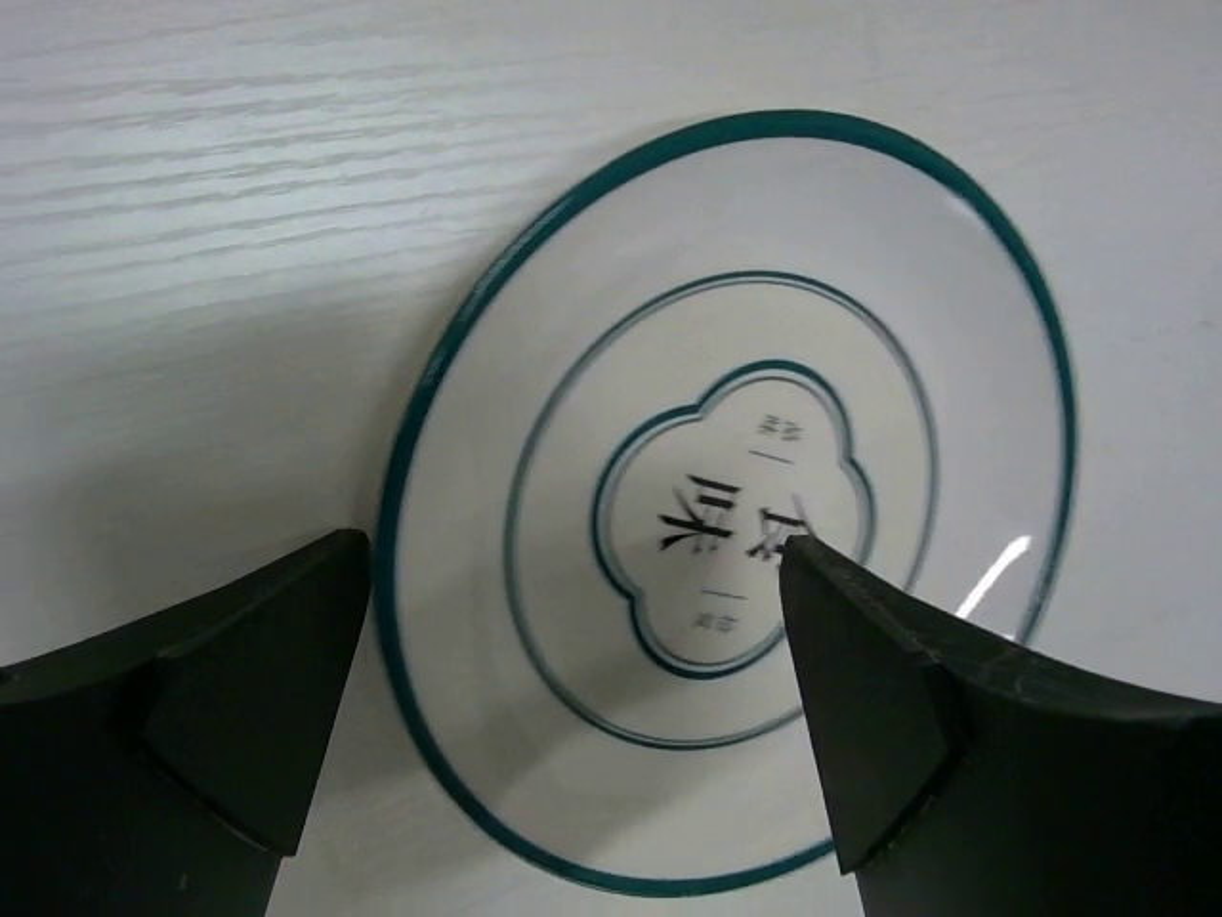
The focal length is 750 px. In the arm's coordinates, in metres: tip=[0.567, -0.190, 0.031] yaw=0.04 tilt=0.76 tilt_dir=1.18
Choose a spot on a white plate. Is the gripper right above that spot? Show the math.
White plate: at (778, 325)
Going straight down, the gripper lands at: (547, 529)
Offset right in the picture ≈ 0.056 m
Offset up in the picture ≈ 0.044 m
Picture right, in the arm's axes = (cos(yaw), sin(yaw)) = (cos(0.04), sin(0.04)) = (0.999, 0.040)
Picture up, in the arm's axes = (-sin(yaw), cos(yaw)) = (-0.040, 0.999)
Move = offset right × picture right + offset up × picture up = 0.056 × (0.999, 0.040) + 0.044 × (-0.040, 0.999) = (0.054, 0.046) m
Target = tip + move = (0.567, -0.190) + (0.054, 0.046) = (0.621, -0.144) m
Distance to move = √(0.054² + 0.046²) = 0.071 m
Lined up (within 0.02 m)? 0.071 ≥ 0.02, so no
